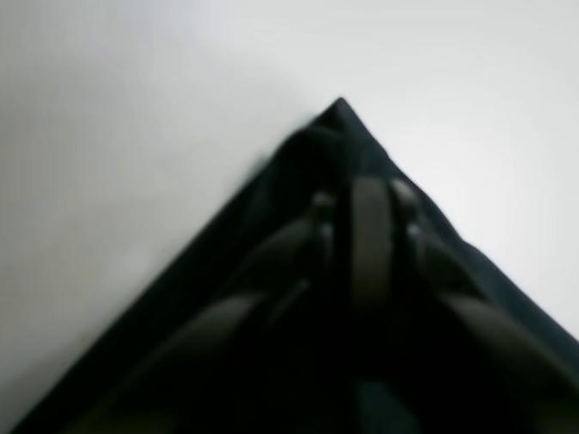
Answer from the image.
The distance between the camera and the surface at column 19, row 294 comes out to 5 in.
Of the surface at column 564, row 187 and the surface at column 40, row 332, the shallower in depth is the surface at column 40, row 332.
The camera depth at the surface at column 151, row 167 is 5 in.
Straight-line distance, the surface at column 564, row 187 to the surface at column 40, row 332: 6 in.
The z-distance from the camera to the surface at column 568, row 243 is 6 in.
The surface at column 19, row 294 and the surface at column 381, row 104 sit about 4 in from each other.
